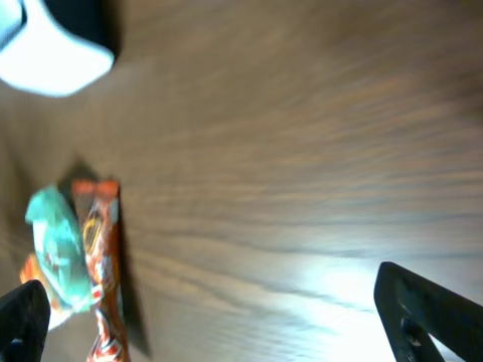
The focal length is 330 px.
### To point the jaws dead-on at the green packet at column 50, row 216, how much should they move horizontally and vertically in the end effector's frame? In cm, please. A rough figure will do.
left by 13 cm / down by 8 cm

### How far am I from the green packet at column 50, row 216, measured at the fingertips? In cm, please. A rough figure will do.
23 cm

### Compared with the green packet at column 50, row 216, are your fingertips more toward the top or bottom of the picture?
bottom

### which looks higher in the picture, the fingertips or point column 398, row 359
the fingertips

